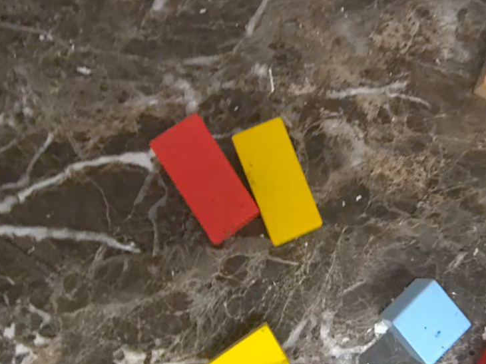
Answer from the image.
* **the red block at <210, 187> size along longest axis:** 6.1 centimeters.
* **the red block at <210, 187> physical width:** 2.9 centimeters.
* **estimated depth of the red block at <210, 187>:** 23.3 centimeters.
